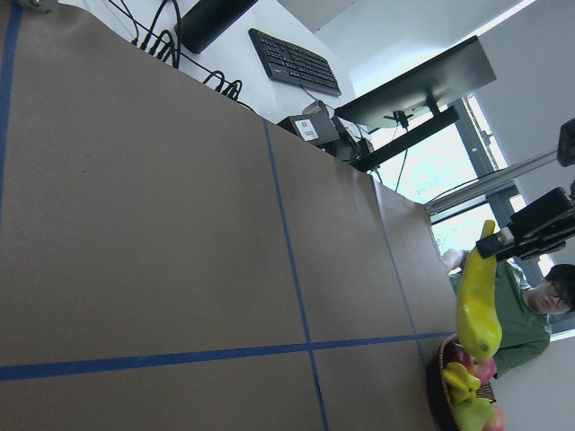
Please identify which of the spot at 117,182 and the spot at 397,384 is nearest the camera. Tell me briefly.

The spot at 117,182 sits closer.

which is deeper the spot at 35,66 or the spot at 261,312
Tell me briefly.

The spot at 261,312 is further.

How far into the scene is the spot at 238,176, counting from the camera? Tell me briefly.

It's 66.2 centimeters away.

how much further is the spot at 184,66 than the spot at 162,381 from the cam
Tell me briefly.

Estimated 43.0 centimeters.

